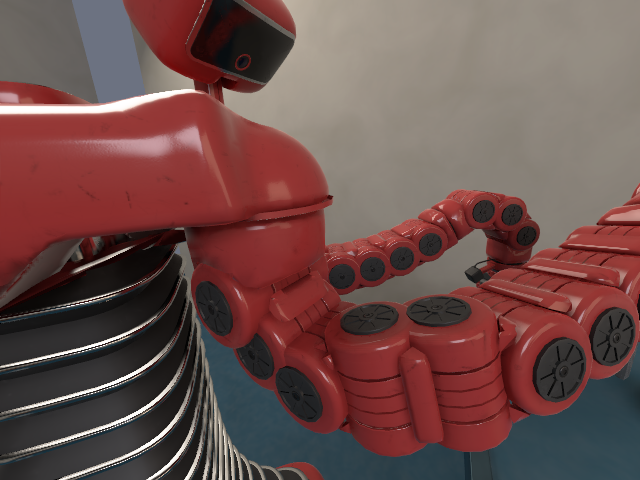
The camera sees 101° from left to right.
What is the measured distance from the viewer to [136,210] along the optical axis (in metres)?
0.160

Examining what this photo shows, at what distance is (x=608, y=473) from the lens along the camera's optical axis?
1.101ft

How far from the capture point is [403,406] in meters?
0.201

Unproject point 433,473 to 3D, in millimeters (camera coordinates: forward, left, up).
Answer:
(1027, -441, -908)

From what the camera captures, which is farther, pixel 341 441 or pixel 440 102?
pixel 440 102

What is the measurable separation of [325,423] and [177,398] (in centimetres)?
26.5

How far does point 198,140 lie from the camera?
6.34 inches

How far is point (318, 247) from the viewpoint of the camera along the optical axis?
10.40 inches

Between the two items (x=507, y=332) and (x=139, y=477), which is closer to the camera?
(x=507, y=332)

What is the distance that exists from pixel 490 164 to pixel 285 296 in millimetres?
1361

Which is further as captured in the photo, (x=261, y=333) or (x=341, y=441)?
(x=341, y=441)

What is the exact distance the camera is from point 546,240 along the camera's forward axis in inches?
48.63

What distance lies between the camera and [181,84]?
1895mm

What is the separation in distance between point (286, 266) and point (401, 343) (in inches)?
4.43

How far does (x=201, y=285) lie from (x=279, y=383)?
11.9 centimetres

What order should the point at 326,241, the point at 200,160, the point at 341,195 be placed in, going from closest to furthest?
1. the point at 200,160
2. the point at 341,195
3. the point at 326,241

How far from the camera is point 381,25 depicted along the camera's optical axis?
50.44 inches

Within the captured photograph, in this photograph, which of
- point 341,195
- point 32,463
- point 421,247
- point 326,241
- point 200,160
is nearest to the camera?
point 200,160

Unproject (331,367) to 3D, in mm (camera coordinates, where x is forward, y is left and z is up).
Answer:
(216, -9, -104)

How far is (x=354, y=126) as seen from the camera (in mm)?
1464

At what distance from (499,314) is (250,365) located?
9.20 inches

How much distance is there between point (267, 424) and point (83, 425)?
3.908 ft

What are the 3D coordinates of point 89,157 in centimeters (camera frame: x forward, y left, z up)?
(14.7, 12.8, 4.6)
